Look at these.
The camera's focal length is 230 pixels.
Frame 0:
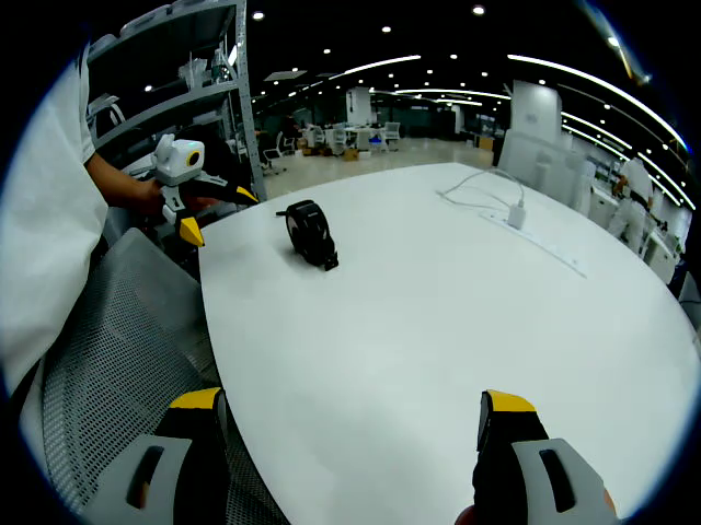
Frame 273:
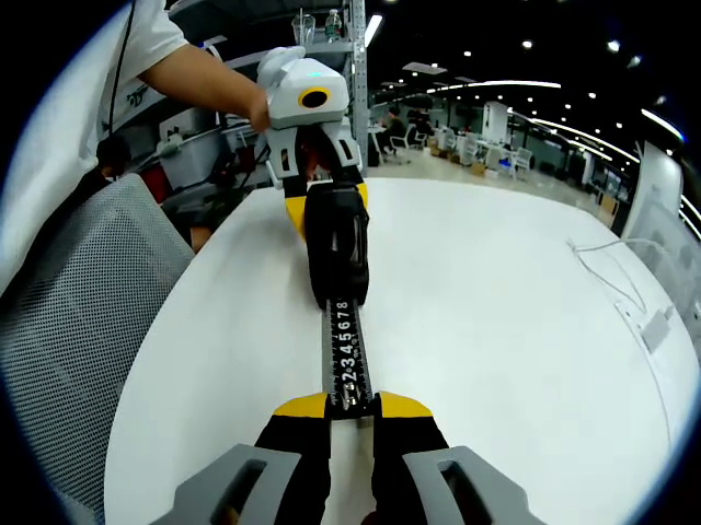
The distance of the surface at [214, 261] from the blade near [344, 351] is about 198 millimeters.
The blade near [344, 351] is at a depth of 134 millimeters.
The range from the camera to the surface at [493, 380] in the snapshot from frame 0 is 183 millimeters.
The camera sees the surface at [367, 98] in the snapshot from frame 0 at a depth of 3909 millimeters.
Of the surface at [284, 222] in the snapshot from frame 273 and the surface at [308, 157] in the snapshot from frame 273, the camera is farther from the surface at [284, 222] in the snapshot from frame 273.
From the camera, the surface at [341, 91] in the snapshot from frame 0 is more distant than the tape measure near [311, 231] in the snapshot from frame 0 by 3621 millimeters.
